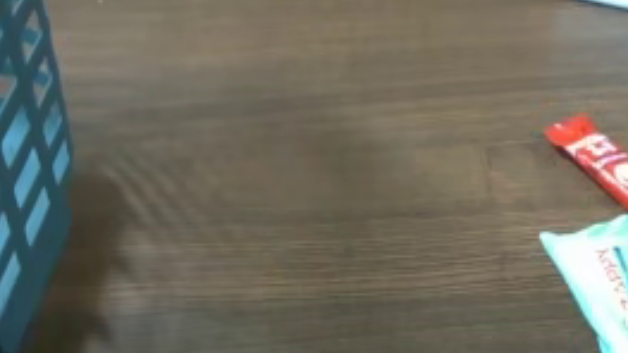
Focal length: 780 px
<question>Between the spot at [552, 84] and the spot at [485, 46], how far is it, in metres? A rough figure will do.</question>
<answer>0.06</answer>
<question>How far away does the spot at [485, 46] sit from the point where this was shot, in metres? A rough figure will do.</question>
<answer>0.50</answer>
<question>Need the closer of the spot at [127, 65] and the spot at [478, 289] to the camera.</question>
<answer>spot at [478, 289]</answer>
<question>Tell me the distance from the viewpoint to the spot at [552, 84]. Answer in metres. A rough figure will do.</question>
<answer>0.47</answer>
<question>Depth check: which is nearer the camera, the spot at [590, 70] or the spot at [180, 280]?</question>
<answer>spot at [180, 280]</answer>
